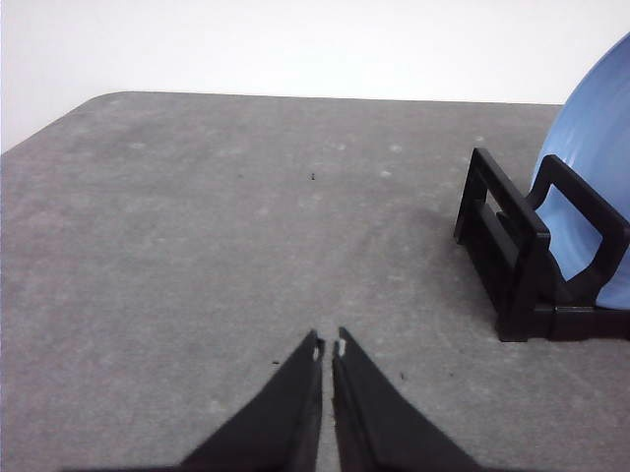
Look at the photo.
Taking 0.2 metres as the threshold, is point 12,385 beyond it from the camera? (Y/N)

Y.

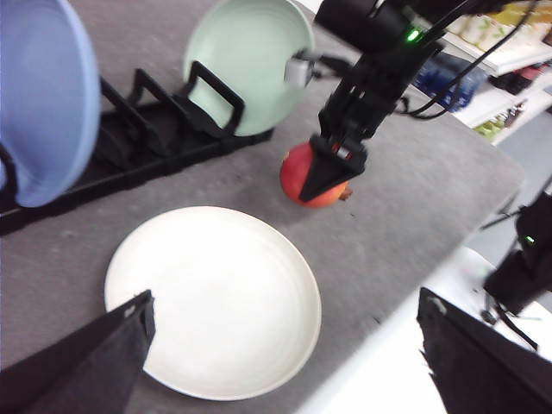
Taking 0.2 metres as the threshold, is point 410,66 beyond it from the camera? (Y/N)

Y.

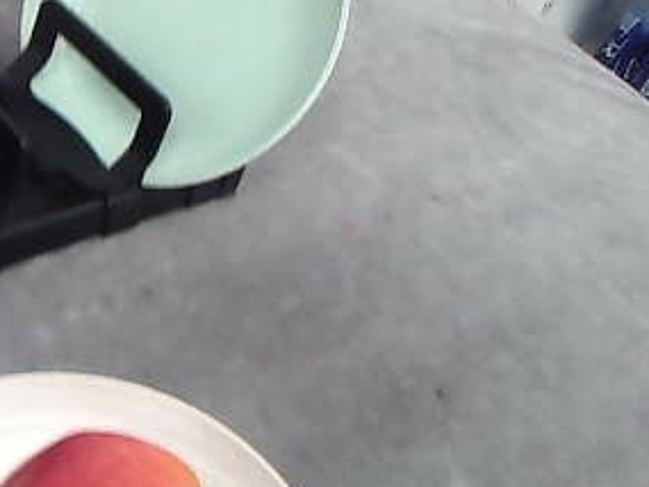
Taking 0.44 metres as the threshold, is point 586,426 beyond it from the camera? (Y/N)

Y.

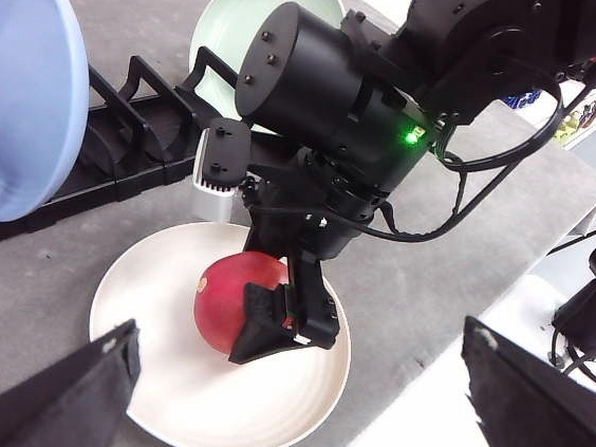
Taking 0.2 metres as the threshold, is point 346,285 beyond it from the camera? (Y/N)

Y.

